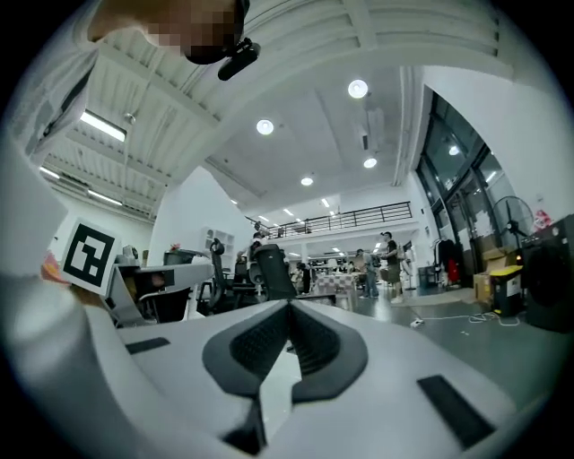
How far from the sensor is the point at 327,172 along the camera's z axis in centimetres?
652.7

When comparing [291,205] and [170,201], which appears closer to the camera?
[170,201]

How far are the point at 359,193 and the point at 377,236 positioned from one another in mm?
2460

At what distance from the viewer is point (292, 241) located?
7.73m

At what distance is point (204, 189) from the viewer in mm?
3331

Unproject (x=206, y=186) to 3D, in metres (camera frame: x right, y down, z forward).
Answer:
(-2.395, -1.368, 3.440)

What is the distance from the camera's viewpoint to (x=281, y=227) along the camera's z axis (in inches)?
343.51

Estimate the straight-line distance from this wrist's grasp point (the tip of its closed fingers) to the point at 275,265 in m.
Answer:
0.80

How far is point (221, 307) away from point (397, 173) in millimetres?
7545

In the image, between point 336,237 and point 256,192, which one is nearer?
point 336,237

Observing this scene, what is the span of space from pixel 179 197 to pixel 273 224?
25.012 feet

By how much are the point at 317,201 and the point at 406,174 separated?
5.11 metres

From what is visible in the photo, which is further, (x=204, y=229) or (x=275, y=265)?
(x=204, y=229)

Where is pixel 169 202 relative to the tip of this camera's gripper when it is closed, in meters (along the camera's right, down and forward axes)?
(-2.678, -0.753, 2.309)

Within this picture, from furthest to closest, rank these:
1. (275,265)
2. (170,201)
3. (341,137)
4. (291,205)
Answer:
(291,205), (341,137), (170,201), (275,265)

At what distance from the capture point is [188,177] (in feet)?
9.55

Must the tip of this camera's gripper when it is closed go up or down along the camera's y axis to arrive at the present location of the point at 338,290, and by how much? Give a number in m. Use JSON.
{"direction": "down", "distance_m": 0.838}

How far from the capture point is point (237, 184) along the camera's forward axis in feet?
23.65

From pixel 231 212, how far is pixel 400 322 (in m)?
4.92

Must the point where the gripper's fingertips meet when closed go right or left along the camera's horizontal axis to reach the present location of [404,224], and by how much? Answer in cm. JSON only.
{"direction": "right", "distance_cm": 502.0}

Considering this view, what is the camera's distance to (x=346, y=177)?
21.746 feet

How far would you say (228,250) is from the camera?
12.282 ft

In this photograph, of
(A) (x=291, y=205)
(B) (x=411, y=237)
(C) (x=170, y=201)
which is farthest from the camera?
(A) (x=291, y=205)

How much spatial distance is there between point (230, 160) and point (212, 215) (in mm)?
3765

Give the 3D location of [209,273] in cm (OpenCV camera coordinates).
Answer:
(-11.3, 5.8, 17.1)

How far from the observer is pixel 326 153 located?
539.6 centimetres

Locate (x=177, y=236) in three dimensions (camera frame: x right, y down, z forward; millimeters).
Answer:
(-2509, 66, 2511)
